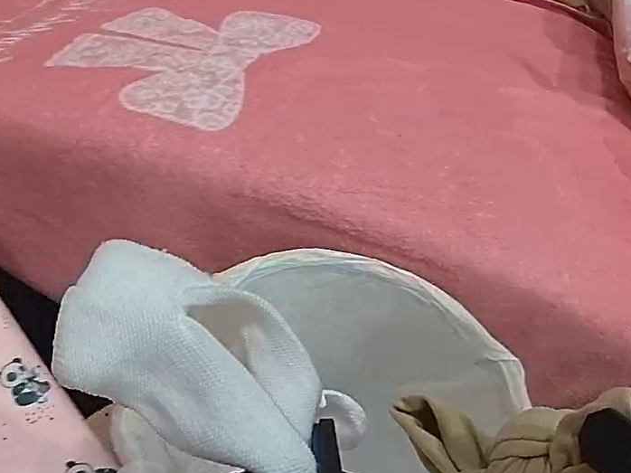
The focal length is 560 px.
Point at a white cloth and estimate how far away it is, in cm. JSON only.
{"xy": [207, 361], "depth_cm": 10.0}
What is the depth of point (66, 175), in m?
0.439
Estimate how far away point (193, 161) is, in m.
0.405
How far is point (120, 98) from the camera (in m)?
0.429
